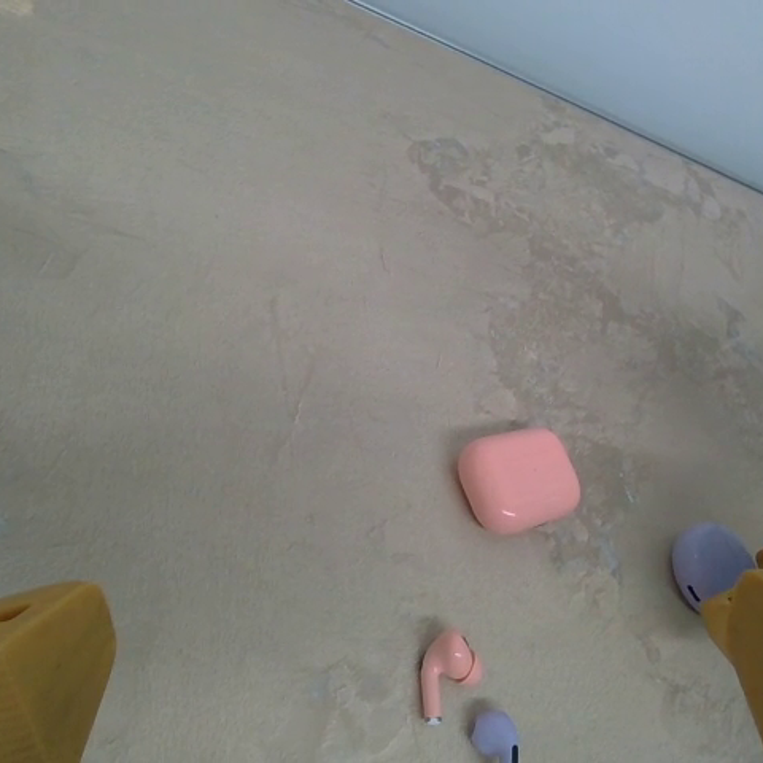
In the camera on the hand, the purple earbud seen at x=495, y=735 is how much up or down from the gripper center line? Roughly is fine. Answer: 14 cm down
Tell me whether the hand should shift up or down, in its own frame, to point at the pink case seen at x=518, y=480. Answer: down
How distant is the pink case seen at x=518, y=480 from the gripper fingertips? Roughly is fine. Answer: roughly 19 cm
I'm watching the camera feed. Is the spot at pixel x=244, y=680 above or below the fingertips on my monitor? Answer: below
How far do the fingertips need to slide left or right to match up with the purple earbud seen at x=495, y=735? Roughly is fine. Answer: 3 cm right
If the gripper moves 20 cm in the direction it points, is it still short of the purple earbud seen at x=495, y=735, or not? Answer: no
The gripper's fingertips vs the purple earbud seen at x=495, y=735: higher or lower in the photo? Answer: higher
